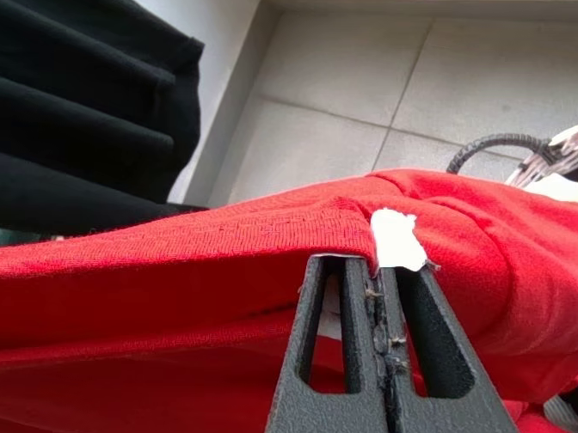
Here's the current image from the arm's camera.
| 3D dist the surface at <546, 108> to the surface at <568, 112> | 0.04 metres |
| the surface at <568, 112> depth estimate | 0.92 metres |
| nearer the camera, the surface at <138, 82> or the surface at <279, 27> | The surface at <138, 82> |
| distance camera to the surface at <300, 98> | 1.51 metres |
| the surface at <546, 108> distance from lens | 0.96 metres |
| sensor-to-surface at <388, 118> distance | 1.24 metres |
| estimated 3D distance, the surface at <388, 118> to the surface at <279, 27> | 0.60 metres |
